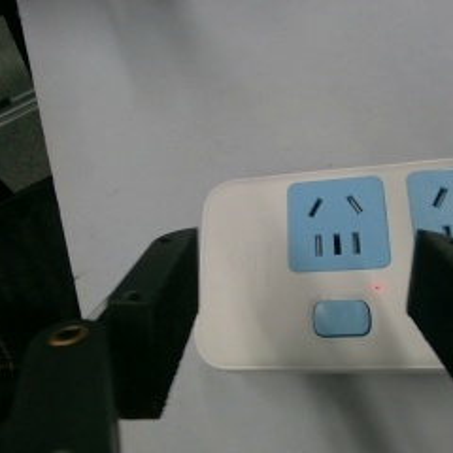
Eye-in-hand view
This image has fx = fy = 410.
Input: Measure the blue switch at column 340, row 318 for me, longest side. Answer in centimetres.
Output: 1.8 centimetres
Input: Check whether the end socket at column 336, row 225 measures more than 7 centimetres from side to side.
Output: no
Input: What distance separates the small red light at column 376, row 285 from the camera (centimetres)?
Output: 13.3 centimetres
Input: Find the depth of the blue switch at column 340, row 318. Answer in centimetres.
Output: 13.1 centimetres
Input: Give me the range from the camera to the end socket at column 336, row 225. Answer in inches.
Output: 5.6 inches
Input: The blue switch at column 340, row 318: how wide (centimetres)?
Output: 1.1 centimetres
